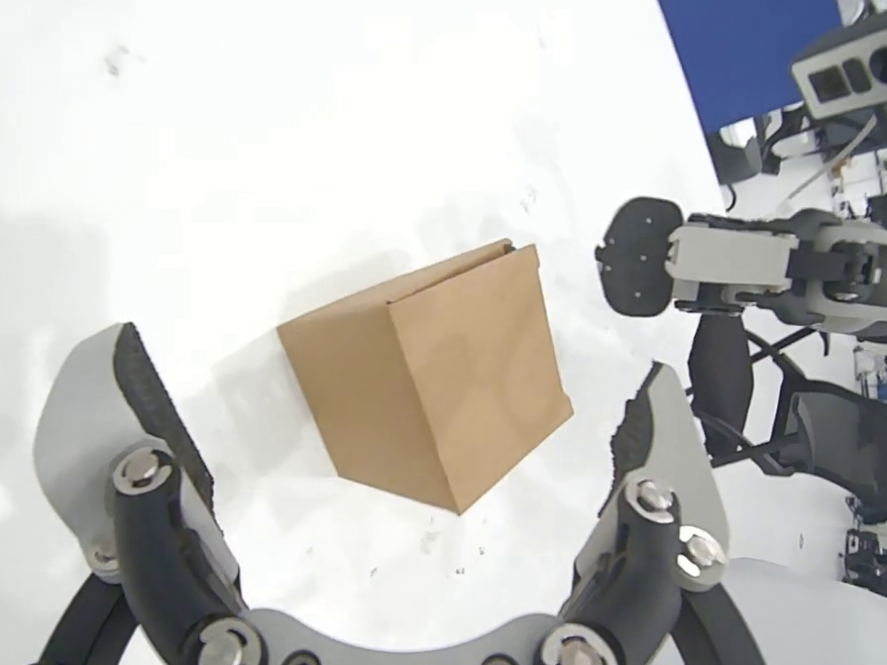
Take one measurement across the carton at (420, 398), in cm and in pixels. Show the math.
True span ≈ 11.3 cm
Opposite edges: (321, 436), (554, 349)
Span in the image = √((554 − 321)² + (436 − 349)²) = 249 px
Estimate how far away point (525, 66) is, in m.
0.354
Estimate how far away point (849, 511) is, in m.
5.390
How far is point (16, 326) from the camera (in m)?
0.152
